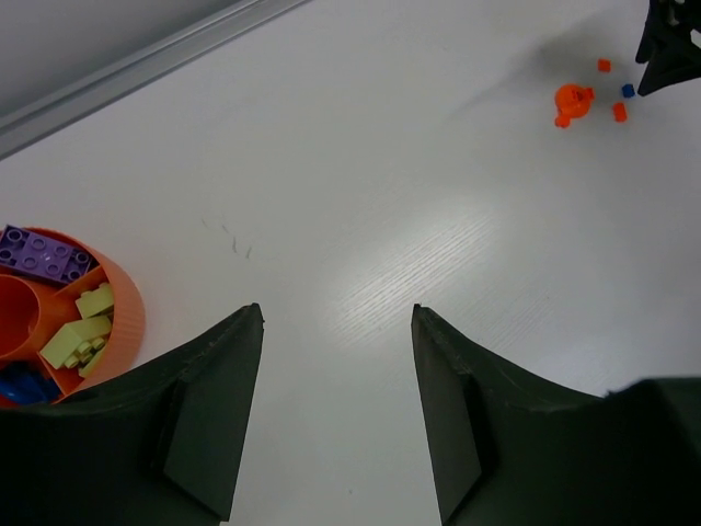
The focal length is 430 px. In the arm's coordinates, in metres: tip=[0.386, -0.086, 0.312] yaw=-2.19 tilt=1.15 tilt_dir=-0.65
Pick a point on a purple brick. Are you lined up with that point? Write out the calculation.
Purple brick: at (33, 254)
Going straight down, the gripper lands at: (321, 364)
Offset right in the image ≈ -0.232 m
Offset up in the image ≈ 0.077 m
Image right, in the arm's axes = (cos(yaw), sin(yaw)) = (cos(-2.19), sin(-2.19)) = (-0.580, -0.814)
Image up, in the arm's axes = (-sin(yaw), cos(yaw)) = (0.814, -0.580)
Move = offset right × image right + offset up × image up = -0.232 × (-0.580, -0.814) + 0.077 × (0.814, -0.580) = (0.197, 0.144) m
Target = tip + move = (0.386, -0.086) + (0.197, 0.144) = (0.583, 0.058) m
Distance to move = √(0.197² + 0.144²) = 0.244 m
Lined up (within 0.02 m)? 0.244 ≥ 0.02, so no
